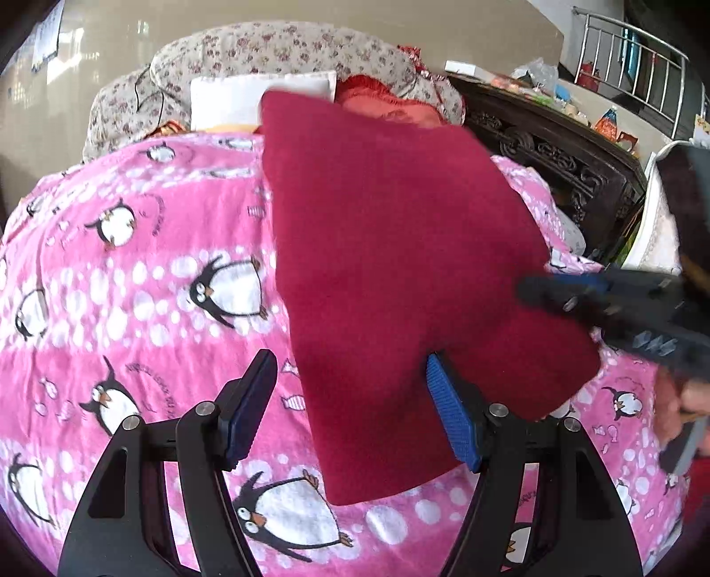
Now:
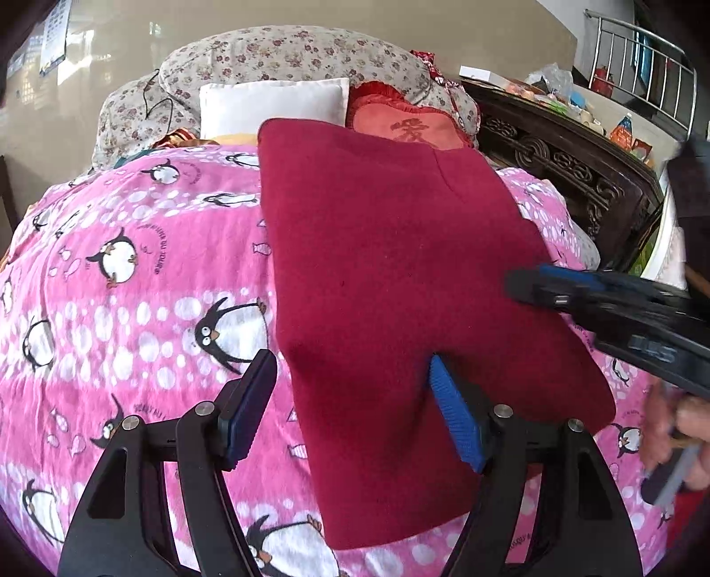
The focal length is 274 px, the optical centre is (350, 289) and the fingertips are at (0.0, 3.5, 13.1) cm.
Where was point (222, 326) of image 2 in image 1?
[217, 283]
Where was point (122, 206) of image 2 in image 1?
[120, 181]
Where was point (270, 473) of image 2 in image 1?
[263, 429]
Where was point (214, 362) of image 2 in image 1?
[208, 317]
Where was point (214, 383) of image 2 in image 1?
[208, 337]
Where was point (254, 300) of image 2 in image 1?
[248, 258]
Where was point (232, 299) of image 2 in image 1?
[227, 257]
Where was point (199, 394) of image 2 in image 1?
[193, 350]
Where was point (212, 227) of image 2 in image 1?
[209, 194]
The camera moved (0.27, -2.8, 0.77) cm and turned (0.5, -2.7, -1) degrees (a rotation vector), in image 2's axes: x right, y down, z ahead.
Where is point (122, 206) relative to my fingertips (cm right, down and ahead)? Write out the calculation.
In image 1: (120, 181)
Lens distortion: too large to triangulate
Depth by eye ≈ 17.8 cm
Right of the camera ≈ -21.0 cm
Down from the camera ≈ -7.7 cm
From the fingertips = (right, down, depth) - fingertips = (-21.0, -7.7, 17.8) - (0.0, 3.5, 13.1) = (-21.0, -11.2, 4.7) cm
Between the fingers? no
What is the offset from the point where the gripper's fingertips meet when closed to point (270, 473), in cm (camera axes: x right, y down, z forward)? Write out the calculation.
In image 1: (263, 429)
Lens distortion: too large to triangulate
Depth by eye ≈ 12.2 cm
Right of the camera ≈ -4.4 cm
Down from the camera ≈ 10.2 cm
From the fingertips = (right, down, depth) - fingertips = (-4.4, 10.2, 12.2) - (0.0, 3.5, 13.1) = (-4.4, 6.7, -0.9) cm
Between the fingers? no
